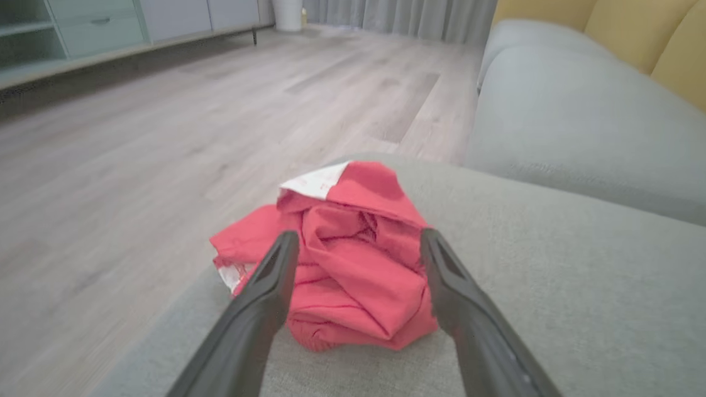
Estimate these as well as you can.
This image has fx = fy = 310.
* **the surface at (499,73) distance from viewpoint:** 40.5 inches
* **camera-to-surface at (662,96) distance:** 31.1 inches
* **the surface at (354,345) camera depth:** 7.5 inches
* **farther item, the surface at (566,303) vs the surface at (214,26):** the surface at (214,26)
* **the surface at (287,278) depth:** 3.4 inches
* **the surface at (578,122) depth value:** 22.6 inches
